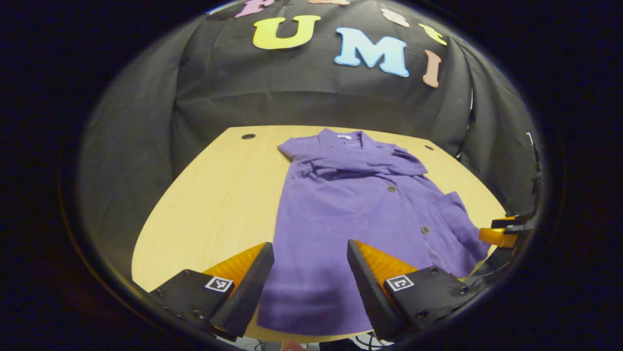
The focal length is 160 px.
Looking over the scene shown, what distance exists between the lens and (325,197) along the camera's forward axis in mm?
274

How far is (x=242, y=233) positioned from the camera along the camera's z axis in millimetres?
207

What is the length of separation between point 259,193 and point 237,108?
0.604m

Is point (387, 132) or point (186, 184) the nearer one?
point (186, 184)

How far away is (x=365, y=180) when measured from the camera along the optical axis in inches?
12.54

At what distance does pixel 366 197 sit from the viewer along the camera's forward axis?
27.7cm

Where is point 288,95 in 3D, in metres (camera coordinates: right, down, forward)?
(-0.099, -0.426, 0.602)

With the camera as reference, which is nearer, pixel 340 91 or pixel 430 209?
pixel 430 209

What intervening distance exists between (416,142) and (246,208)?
0.812m

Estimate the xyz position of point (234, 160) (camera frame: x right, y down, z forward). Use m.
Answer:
(-0.207, -0.057, 0.383)

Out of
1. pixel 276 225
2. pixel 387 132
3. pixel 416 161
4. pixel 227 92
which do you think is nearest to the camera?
pixel 276 225

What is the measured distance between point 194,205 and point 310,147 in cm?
33.9

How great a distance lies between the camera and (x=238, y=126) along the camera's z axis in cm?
68.9

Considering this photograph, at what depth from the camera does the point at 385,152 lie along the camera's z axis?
1.381 ft

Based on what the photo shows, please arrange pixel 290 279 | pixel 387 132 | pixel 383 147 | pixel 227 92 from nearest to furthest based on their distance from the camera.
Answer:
pixel 290 279 < pixel 383 147 < pixel 227 92 < pixel 387 132

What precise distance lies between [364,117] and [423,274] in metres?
0.752

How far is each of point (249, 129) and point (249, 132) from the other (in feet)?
0.128

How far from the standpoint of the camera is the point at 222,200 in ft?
0.853

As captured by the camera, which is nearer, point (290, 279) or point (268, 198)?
point (290, 279)

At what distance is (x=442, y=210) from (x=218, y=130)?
0.970 m

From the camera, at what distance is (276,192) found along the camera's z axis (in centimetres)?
29.1

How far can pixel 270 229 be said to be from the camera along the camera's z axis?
0.219 meters

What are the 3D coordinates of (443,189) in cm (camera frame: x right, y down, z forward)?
(35.8, 3.3, 30.9)
